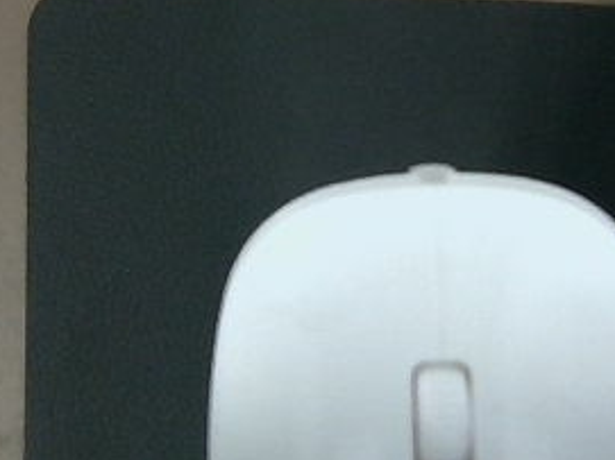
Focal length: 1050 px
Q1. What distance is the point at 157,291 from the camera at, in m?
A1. 0.229

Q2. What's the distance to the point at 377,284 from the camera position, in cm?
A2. 13.6

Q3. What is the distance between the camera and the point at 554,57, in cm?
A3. 21.4

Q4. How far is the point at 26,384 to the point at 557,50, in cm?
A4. 13.5

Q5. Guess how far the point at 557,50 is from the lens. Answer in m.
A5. 0.213

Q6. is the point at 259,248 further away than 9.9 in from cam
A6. No

